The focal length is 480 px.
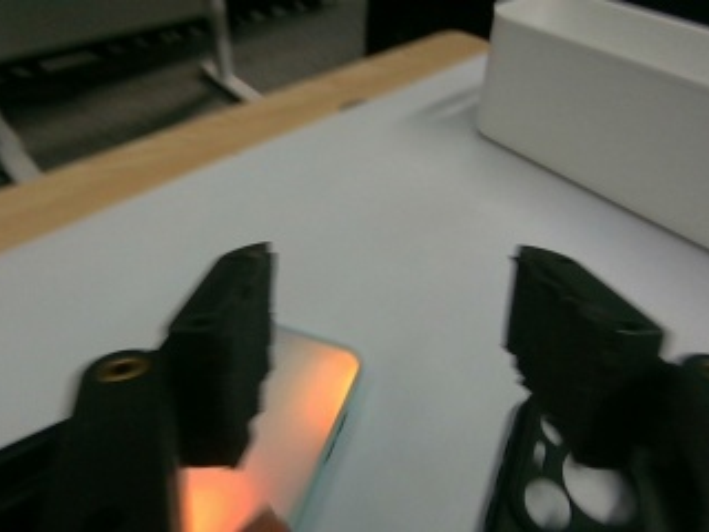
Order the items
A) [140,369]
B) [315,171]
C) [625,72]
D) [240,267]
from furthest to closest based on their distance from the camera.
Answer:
[315,171] > [625,72] > [240,267] > [140,369]

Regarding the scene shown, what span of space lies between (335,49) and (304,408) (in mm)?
2080

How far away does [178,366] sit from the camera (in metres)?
0.073

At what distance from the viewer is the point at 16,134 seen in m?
1.467

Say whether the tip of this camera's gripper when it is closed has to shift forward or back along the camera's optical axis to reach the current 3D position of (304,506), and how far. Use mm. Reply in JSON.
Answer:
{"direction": "forward", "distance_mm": 73}

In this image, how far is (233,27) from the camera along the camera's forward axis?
2.140 meters

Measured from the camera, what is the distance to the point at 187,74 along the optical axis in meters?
1.819

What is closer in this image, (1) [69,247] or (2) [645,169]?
(1) [69,247]

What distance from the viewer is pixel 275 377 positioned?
22.5 cm

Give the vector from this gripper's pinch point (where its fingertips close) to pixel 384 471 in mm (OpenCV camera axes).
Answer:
(4, 78, 85)

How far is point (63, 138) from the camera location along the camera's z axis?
57.84 inches

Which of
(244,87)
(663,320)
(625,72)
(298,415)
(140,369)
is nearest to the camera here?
(140,369)

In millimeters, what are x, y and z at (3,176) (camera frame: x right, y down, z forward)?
(-991, -253, 1325)

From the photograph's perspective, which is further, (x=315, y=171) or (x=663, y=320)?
(x=315, y=171)

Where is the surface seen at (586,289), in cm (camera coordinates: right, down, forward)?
(4.0, 0.4, 8.3)

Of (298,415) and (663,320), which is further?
(663,320)

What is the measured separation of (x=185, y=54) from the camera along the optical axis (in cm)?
193.5

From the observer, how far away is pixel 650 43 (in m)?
0.346

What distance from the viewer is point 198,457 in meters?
0.079

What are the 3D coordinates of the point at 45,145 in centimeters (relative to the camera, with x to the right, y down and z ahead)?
(-94.4, -36.9, 143.8)

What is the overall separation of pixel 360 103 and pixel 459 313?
0.278 metres

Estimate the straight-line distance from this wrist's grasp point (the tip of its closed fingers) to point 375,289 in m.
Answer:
0.156

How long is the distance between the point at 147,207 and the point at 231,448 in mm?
263

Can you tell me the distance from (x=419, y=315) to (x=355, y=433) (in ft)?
0.246

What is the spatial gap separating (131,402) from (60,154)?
1637 mm

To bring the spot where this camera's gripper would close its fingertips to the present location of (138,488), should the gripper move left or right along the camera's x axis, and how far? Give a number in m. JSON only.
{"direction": "left", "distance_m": 0.031}

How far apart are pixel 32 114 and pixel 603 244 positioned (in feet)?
5.951
